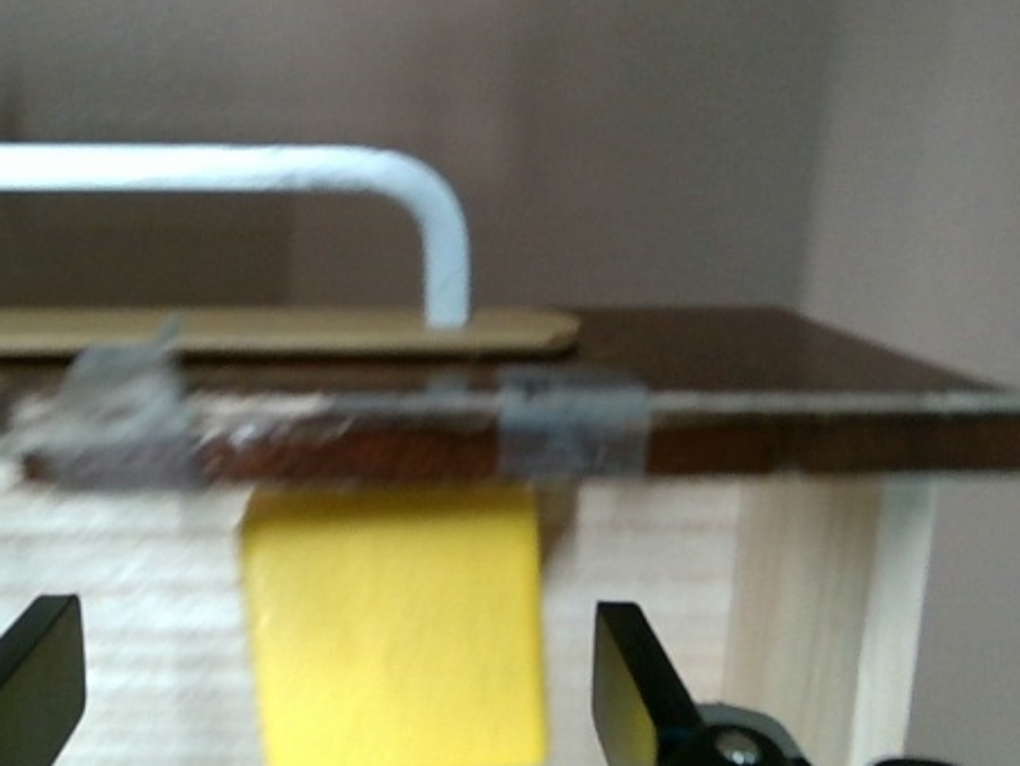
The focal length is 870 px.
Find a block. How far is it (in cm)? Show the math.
Pixel: (394, 639)
Opposite edges: (249, 641), (541, 627)
Apparent size = sqrt((541 - 249)**2 + (641 - 627)**2) = 292 px
Physical size ~ 4.9 cm
Distance from the camera = focal length * physical size / apparent size = 870 * 4.9 / 292 = 14.6 cm
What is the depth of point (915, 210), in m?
0.29
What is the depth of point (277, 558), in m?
0.14
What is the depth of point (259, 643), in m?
0.14
